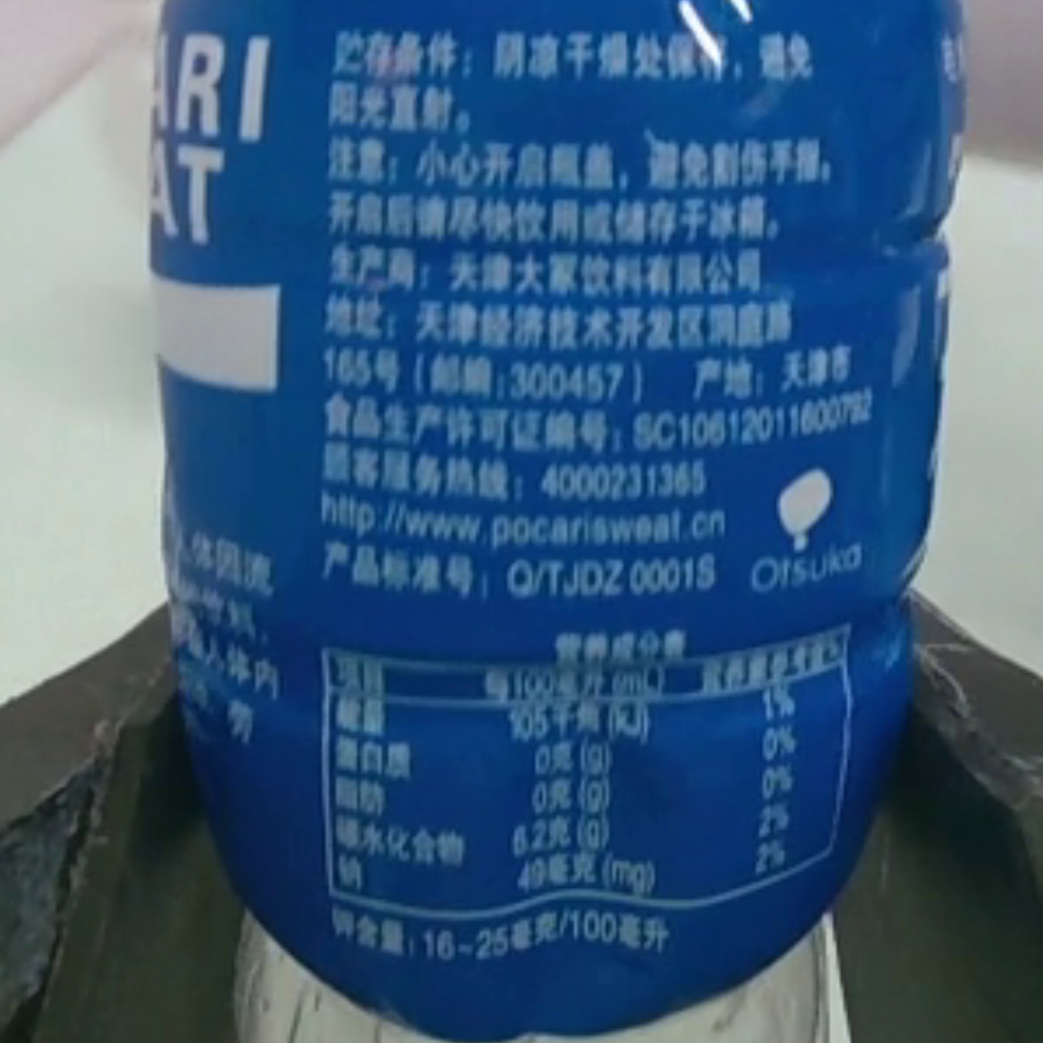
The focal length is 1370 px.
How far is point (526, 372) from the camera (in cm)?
8.0
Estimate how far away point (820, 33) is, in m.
0.08
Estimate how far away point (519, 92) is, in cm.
7.7
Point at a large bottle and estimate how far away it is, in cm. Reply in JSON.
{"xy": [561, 99], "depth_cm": 7.7}
